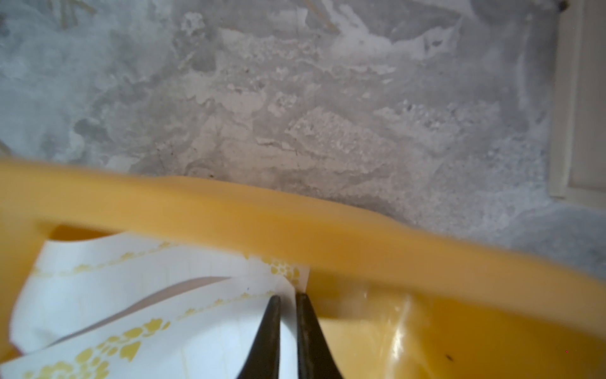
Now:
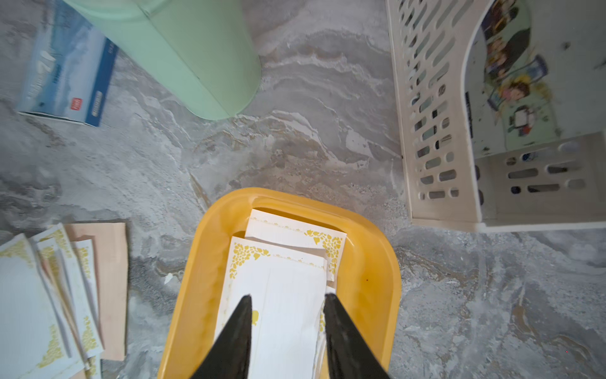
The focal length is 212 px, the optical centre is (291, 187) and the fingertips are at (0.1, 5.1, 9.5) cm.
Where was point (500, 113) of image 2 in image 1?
out of view
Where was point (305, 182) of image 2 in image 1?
[278, 110]
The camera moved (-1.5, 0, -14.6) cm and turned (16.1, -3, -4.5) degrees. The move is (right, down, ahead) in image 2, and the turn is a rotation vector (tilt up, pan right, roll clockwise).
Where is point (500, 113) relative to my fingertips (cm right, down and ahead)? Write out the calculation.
Match in image 1: out of view, so can't triangulate
Depth ≈ 15.2 cm
Right of the camera ≈ 15.2 cm
Down from the camera ≈ -4.9 cm
From the fingertips = (right, down, depth) − fingertips = (15.2, -4.9, 15.2) − (0.1, 5.1, 9.5) = (15.1, -10.0, 5.7) cm
Between the fingers? no
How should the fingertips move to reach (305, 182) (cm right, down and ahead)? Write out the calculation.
Match in image 1: (278, 110)
Lens distortion: small
With the camera's turn undone = (278, 110) rotated by (-16.1, 3, 4.5) degrees = (293, 172)
Parallax in x = 293 − 305 = -12 px
Pixels from centre = 293 − 291 = 2 px
Depth = (focal length × move right − pixels from centre × move ahead) ÷ parallax = (212 × (-1.5) − 2 × (-14.6)) ÷ (-12) = (-318 − (-29.2)) ÷ (-12) = -288.8 ÷ (-12) = 24.1 cm
Right of the camera = (x − centre x) × depth ÷ focal length = (305 − 291) × 24.1 ÷ 212 = 1.6 cm
Down from the camera = (y − centre y) × depth ÷ focal length = (182 − 187) × 24.1 ÷ 212 = -0.6 cm
From the fingertips = (right, down, depth) − fingertips = (1.6, -0.6, 24.1) − (0.1, 5.1, 9.5) = (1.5, -5.7, 14.6) cm
Between the fingers? no
